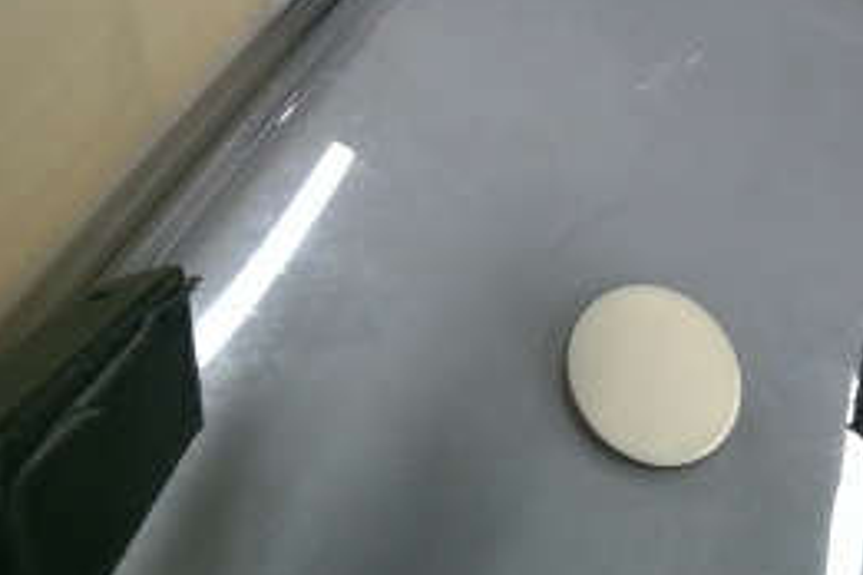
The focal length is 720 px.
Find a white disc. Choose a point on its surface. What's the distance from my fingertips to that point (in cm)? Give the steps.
Where the fingertips would meet: pixel (517, 296), depth ≈ 11.4 cm
White disc: pixel (653, 371), depth ≈ 13.7 cm
Forward = object depth − fingertip depth = 13.7 − 11.4 = 2.3 cm
Right of the fingertips ≈ 2.8 cm
Down from the fingertips ≈ 1.6 cm
Straight-line distance = √(forward² + right² + down²) = √(2.3² + 2.8² + 1.6²) = 4.0 cm
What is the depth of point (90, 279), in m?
0.13
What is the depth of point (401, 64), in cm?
15.9
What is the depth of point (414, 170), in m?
0.15
